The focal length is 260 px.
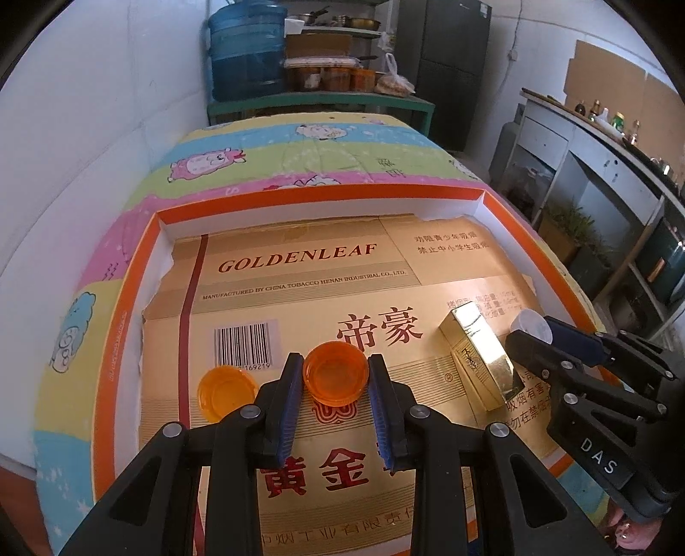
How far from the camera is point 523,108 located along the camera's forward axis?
98.8 cm

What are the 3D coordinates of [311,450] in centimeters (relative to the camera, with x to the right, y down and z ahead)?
(-1.2, 7.1, 10.5)

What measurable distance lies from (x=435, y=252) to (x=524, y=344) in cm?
9.9

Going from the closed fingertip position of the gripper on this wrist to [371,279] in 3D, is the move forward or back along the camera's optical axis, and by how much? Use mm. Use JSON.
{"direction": "forward", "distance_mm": 38}

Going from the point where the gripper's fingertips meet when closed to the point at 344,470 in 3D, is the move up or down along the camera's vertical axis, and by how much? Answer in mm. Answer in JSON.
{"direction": "down", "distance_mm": 45}

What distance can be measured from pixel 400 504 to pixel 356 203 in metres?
0.207

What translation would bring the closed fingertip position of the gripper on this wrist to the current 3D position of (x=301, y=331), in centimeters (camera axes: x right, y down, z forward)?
(-1.9, -1.4, 0.8)

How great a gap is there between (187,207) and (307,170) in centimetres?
15.6

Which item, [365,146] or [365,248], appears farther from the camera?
[365,146]

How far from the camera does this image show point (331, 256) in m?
0.183

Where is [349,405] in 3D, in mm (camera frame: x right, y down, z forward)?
(6, 54, 119)

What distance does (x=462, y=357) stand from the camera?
132 mm

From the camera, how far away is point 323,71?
2.249ft

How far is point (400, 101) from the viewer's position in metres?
0.744

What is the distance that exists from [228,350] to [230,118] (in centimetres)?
90.8

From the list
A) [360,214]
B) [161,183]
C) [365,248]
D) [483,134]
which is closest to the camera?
[365,248]

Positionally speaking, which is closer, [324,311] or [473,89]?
[324,311]

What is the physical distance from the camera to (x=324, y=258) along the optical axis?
0.593ft

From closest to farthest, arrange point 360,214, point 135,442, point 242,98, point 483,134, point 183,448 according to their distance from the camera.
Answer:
point 183,448 < point 135,442 < point 360,214 < point 242,98 < point 483,134

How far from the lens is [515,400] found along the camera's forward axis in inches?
4.79

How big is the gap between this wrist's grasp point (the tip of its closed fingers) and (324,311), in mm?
31

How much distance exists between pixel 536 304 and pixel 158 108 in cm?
61.4

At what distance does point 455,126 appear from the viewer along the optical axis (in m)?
1.659

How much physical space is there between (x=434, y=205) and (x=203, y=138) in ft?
1.459

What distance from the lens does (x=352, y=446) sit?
0.107m

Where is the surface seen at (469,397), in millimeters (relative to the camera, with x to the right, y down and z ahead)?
(72, 57, 123)

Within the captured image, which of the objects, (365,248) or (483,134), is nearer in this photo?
(365,248)
